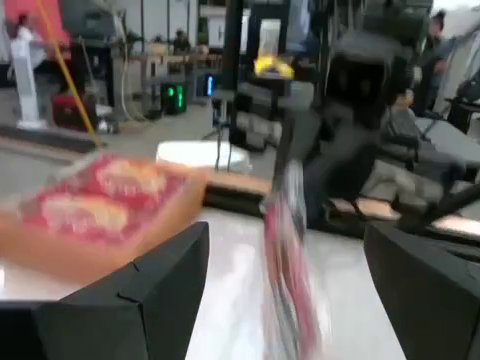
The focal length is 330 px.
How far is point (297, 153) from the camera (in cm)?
22.5
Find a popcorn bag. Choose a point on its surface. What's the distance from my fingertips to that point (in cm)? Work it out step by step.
Where the fingertips would meet: pixel (287, 239), depth ≈ 11.0 cm
Popcorn bag: pixel (76, 229), depth ≈ 36.1 cm
Forward = object depth - fingertip depth = 36.1 - 11.0 = 25.1 cm
Right of the fingertips ≈ -21.3 cm
Down from the fingertips ≈ 3.3 cm
Straight-line distance = √(forward² + right² + down²) = √(25.1² + (-21.3)² + 3.3²) = 33.1 cm
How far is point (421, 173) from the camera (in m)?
0.25
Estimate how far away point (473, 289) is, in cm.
6.1
